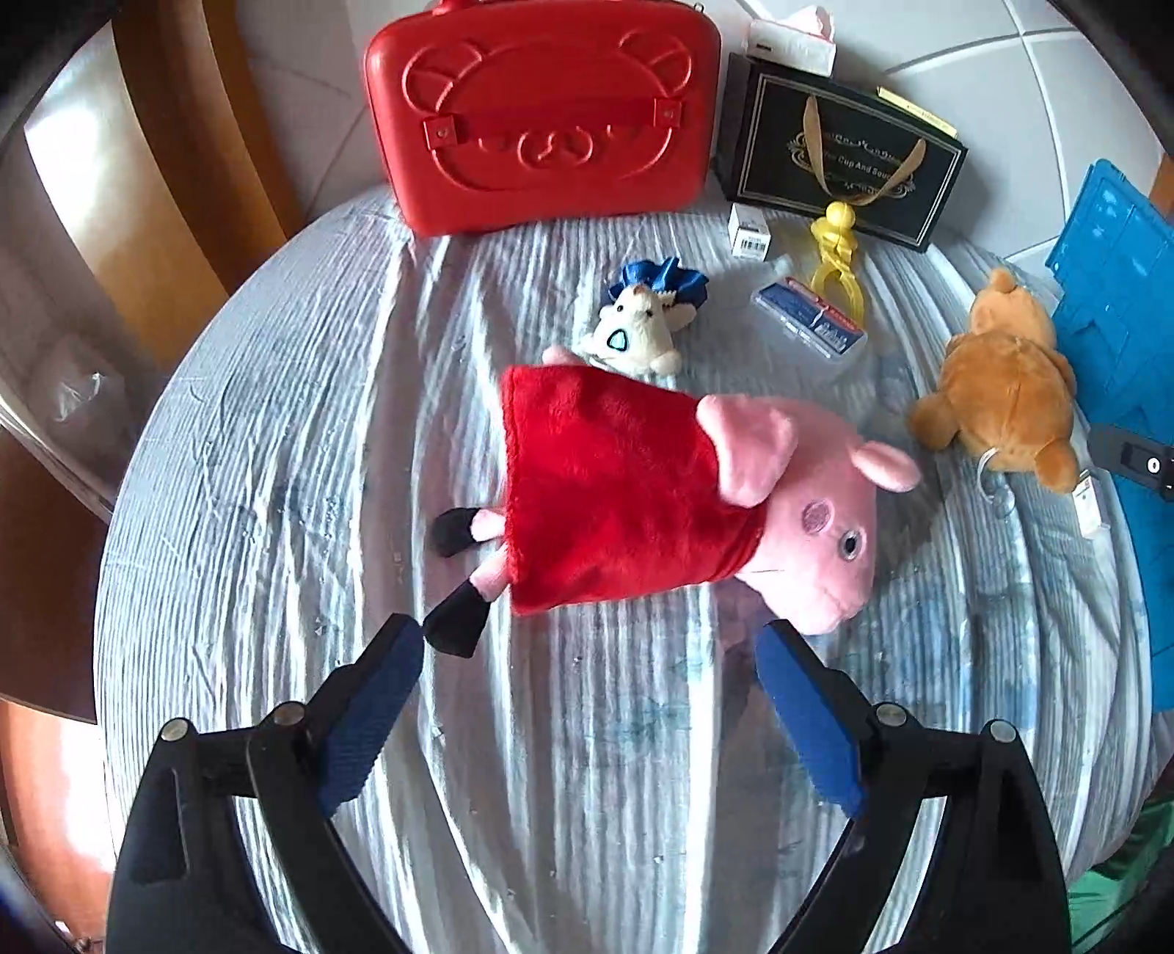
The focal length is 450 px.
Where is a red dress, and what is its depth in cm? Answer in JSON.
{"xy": [661, 500], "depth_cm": 16.1}
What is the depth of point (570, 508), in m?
0.16
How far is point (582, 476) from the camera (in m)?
0.16
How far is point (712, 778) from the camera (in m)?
0.18
